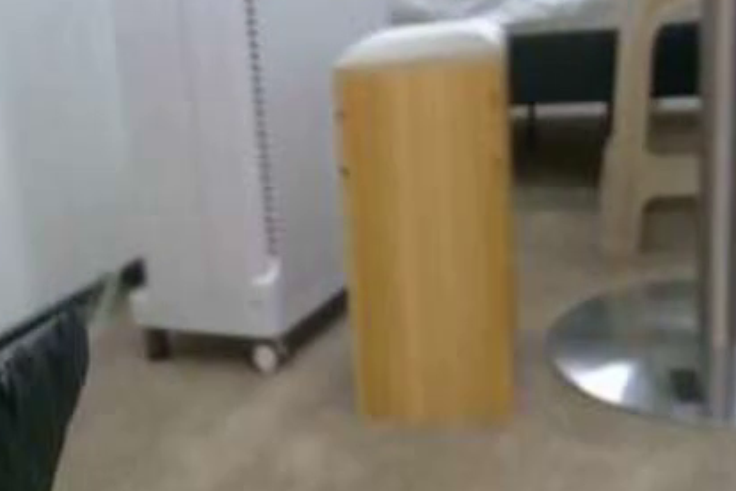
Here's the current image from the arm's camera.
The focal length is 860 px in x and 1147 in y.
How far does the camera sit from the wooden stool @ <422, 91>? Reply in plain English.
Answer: Around 118.9 cm.
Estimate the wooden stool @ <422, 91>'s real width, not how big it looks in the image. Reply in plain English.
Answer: About 23.4 cm across.
